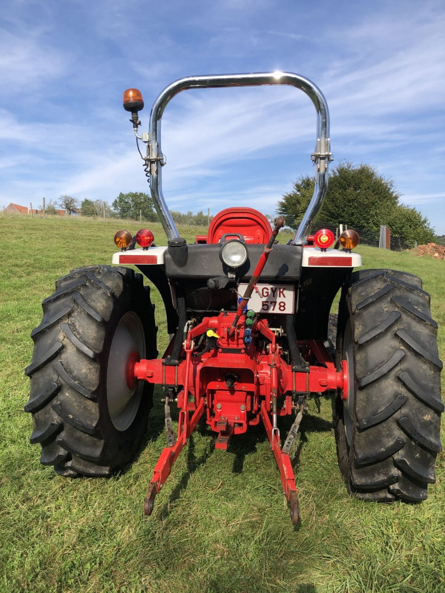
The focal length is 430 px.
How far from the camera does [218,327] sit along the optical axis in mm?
2857

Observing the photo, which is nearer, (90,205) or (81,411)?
(81,411)

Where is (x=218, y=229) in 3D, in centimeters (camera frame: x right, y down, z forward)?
(-3, -63, 400)

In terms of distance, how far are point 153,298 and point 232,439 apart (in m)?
5.85

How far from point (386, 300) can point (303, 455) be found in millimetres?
1280

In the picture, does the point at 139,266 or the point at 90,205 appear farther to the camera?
the point at 90,205

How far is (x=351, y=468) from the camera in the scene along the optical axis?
2406 millimetres

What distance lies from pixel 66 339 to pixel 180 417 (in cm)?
78

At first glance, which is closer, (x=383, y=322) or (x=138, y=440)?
(x=383, y=322)

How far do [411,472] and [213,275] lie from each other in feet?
5.15

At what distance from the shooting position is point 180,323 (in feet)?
9.93

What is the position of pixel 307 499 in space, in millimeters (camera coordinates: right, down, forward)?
(496, 1177, 2473)

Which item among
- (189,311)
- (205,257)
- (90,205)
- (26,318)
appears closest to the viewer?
(205,257)

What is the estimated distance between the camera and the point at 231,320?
113 inches

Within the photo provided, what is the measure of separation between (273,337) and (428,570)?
1400 millimetres

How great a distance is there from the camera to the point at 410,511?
231 cm

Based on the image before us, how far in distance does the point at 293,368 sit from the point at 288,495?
785 mm

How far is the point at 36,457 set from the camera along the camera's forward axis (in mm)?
2865

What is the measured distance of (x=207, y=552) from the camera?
6.80 feet

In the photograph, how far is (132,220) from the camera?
101 ft

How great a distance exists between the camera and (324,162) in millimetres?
3188

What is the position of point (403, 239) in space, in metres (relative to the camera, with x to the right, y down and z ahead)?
(14.77, -4.67, 34.72)

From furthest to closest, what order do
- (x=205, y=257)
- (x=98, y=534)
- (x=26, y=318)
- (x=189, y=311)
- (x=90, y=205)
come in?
(x=90, y=205) → (x=26, y=318) → (x=189, y=311) → (x=205, y=257) → (x=98, y=534)
